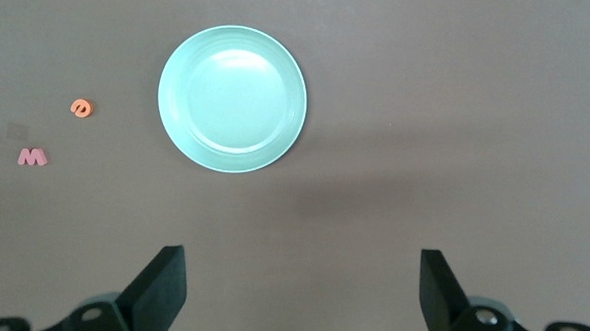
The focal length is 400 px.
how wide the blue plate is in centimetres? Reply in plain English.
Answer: It measures about 20 cm.
